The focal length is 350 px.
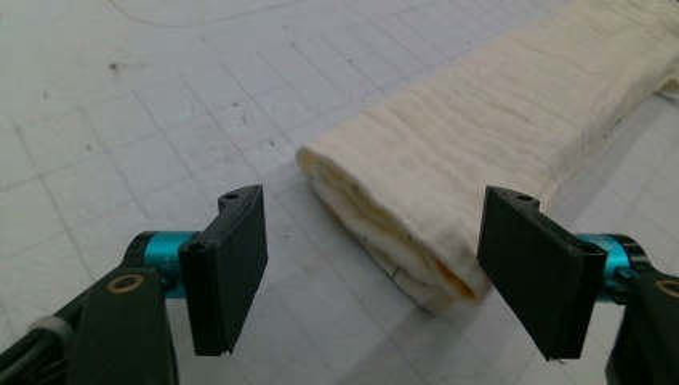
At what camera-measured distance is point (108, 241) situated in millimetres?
106

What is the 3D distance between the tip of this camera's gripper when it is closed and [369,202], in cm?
0.4

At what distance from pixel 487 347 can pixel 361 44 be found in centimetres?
15.9

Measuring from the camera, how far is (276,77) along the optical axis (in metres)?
0.16

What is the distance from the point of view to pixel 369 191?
0.11 meters

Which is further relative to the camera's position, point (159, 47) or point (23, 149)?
point (159, 47)

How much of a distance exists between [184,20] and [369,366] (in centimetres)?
17.6

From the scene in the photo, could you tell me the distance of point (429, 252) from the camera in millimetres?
107

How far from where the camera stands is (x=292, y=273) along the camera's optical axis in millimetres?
112

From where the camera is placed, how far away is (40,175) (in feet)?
0.37

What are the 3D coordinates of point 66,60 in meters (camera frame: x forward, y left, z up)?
(0.142, 0.112, 0.054)

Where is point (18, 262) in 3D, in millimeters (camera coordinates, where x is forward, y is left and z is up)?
(98, 91, -20)

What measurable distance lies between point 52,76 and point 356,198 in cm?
12.9

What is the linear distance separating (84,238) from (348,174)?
0.08 m

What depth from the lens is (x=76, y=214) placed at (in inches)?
4.27

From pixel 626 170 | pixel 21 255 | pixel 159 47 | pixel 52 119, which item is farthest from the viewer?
pixel 626 170

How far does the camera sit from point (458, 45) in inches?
8.39

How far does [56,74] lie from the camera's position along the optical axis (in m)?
0.14

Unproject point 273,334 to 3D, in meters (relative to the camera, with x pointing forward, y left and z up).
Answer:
(0.101, 0.019, -0.041)

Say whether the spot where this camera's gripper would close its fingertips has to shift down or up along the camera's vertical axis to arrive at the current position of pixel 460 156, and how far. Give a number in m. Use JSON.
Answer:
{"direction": "up", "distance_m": 0.021}

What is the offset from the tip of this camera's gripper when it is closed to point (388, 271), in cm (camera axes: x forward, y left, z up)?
(0.5, -0.7, -2.0)

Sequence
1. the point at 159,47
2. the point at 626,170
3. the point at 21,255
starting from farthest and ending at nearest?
the point at 626,170
the point at 159,47
the point at 21,255

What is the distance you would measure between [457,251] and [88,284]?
0.341ft

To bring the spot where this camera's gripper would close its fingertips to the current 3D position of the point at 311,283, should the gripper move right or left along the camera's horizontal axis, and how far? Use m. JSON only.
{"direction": "left", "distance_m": 0.019}

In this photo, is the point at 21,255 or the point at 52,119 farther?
the point at 52,119

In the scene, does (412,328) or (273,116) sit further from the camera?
(273,116)

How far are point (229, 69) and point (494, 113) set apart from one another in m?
0.12
